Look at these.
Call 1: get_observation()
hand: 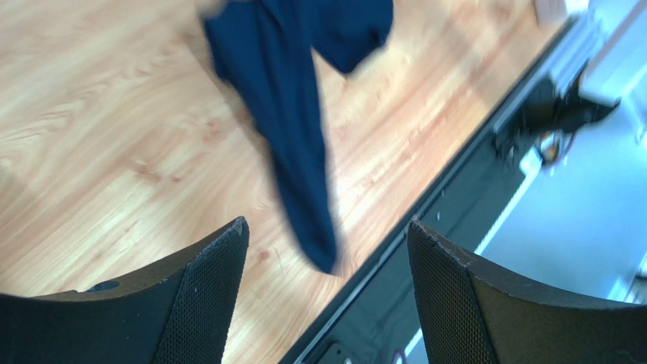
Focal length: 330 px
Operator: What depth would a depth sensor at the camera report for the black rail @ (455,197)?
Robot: 53.8 centimetres
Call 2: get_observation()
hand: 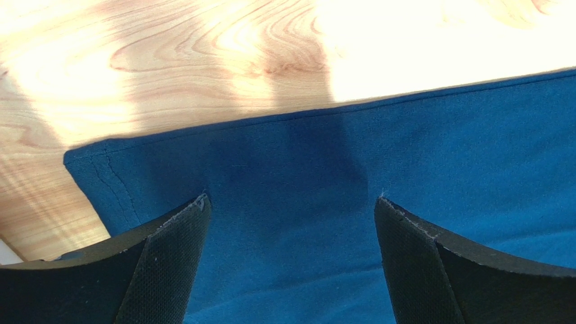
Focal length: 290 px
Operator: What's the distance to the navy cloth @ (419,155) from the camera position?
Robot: 15.1 centimetres
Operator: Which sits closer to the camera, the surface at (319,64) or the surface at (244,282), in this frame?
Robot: the surface at (319,64)
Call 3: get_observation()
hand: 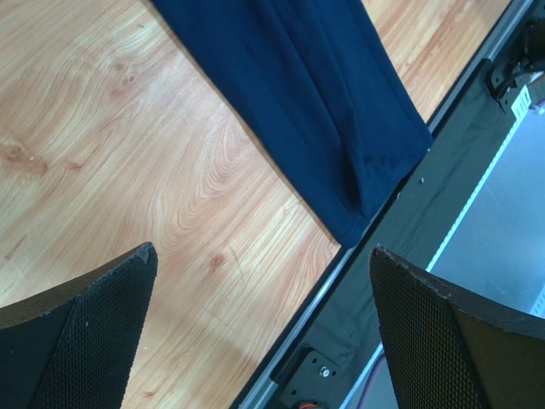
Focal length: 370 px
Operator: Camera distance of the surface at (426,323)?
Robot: 9.8 centimetres
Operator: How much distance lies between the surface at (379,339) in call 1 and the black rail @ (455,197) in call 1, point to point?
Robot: 25.2 centimetres
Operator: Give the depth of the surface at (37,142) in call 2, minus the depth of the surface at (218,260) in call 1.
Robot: 2.5 centimetres
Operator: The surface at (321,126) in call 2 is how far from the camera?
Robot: 14.0 centimetres
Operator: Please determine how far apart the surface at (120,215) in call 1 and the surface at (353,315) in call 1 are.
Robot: 32.6 centimetres
